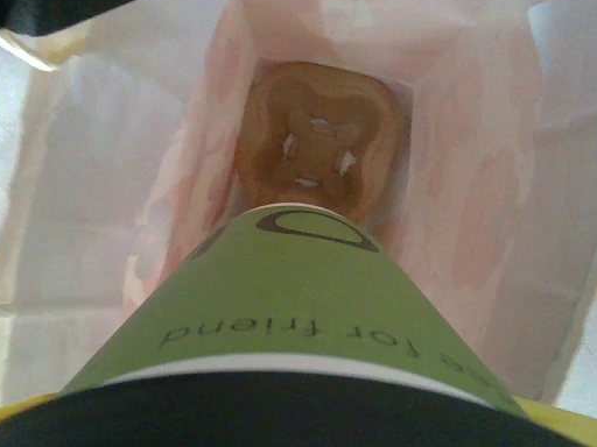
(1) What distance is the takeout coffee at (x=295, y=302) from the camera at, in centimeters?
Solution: 6.6 cm
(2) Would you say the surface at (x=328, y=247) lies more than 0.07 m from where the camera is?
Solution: Yes
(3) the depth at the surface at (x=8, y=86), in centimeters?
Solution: 37.1 cm
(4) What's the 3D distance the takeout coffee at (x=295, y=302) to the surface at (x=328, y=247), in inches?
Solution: 1.0 in
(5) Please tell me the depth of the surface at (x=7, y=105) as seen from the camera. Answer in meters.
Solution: 0.371 m
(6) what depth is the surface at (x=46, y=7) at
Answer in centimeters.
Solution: 7.7 cm
